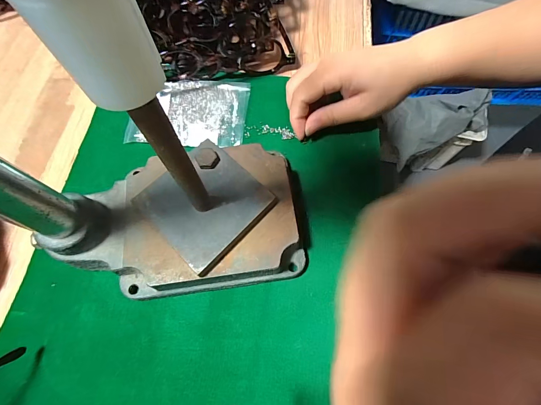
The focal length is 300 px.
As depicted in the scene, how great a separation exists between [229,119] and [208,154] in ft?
0.265

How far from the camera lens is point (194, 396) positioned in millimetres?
216

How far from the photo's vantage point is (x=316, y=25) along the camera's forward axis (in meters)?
0.357

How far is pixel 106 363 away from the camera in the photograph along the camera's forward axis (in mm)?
227

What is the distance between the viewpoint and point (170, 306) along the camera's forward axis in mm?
239

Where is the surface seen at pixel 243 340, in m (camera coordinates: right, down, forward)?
(-0.021, 0.105, 0.229)

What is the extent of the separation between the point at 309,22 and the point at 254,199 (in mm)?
256

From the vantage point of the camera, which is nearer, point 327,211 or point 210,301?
point 210,301

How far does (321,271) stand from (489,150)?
3.708 feet

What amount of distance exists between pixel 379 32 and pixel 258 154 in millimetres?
661

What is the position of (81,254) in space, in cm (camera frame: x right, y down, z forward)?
(-14.2, 3.9, 22.7)

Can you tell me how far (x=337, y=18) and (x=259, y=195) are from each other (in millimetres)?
264

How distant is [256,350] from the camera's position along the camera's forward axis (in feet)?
0.742

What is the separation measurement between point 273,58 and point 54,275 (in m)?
0.302

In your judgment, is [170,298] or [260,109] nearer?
[170,298]

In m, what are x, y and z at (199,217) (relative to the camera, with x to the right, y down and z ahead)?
(-0.052, 0.011, 0.225)

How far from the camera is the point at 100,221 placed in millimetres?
232

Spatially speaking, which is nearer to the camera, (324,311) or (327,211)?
(324,311)

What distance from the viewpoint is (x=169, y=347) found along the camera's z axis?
0.230m

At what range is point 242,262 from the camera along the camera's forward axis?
0.724ft

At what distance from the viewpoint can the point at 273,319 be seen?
0.770ft
